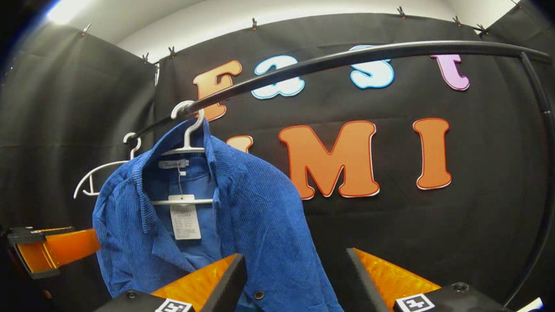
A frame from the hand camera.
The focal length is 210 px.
Prompt: Using depth, how far is the shirt located at (238, 232) from the point at (407, 216)?
Response: 68.0cm.

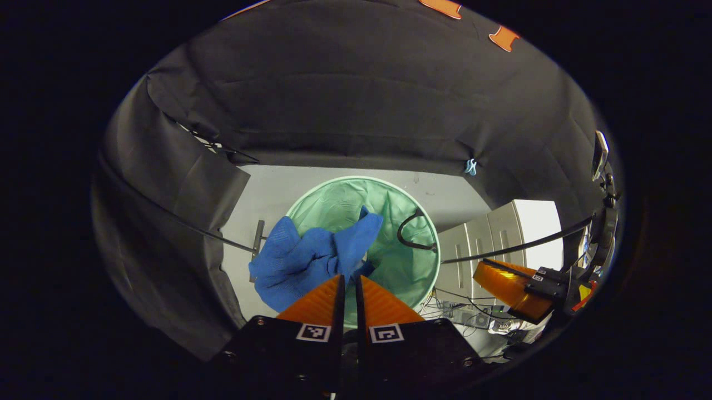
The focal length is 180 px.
Prompt: Using depth, how far is the black handle located at (410, 234) from the point at (204, 209)?
Response: 83.3cm.

